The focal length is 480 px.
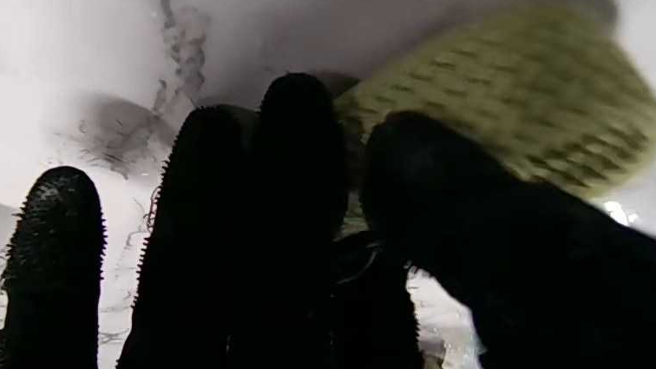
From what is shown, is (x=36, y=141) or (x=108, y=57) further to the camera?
(x=36, y=141)

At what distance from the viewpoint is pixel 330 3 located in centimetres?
10.0

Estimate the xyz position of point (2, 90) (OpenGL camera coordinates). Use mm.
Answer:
(-81, 23, -106)

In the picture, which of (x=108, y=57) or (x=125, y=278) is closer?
(x=108, y=57)

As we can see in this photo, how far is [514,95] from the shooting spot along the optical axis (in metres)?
0.101

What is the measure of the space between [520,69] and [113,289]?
22.8 centimetres

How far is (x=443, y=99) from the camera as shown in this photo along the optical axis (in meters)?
0.102

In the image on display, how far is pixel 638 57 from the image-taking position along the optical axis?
131mm

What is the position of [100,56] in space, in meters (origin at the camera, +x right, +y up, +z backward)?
(-0.053, 0.030, -0.102)

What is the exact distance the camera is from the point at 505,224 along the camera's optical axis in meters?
0.072

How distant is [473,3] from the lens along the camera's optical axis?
0.342 ft

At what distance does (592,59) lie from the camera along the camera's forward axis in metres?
0.102

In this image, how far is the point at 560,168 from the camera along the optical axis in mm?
107

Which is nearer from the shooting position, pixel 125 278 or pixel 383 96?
pixel 383 96

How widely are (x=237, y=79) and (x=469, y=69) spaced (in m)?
0.053

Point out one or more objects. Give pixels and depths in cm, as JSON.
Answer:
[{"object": "chunky coil", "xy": [513, 90], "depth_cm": 10.1}]

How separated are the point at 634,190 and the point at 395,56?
13.6 centimetres

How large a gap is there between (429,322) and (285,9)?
321 mm
